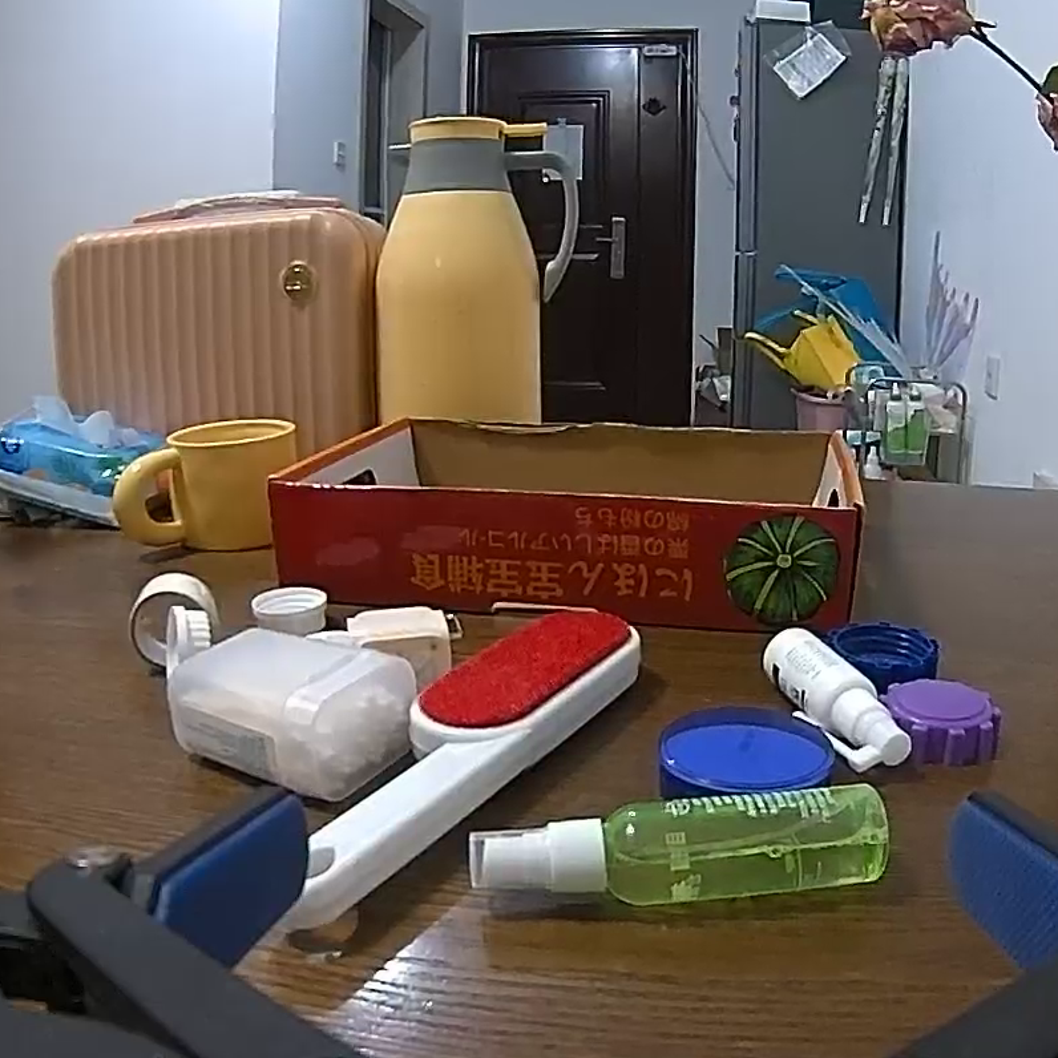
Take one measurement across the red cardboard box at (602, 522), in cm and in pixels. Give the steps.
Real size ≈ 31.8 cm
Opposite edges: (272, 506), (858, 536)
Apparent size = √((858 − 272)² + (536 − 506)²) = 587 px
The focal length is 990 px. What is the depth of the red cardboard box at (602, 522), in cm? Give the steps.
Distance = focal length × real size ÷ apparent size = 990 × 31.8 ÷ 587 = 53.6 cm
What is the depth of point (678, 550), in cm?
50.3
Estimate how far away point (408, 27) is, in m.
3.82
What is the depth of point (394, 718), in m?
0.36
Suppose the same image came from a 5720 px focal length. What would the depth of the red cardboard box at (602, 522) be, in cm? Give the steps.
Distance = focal length × real size ÷ apparent size = 5720 × 31.8 ÷ 587 = 309.9 cm
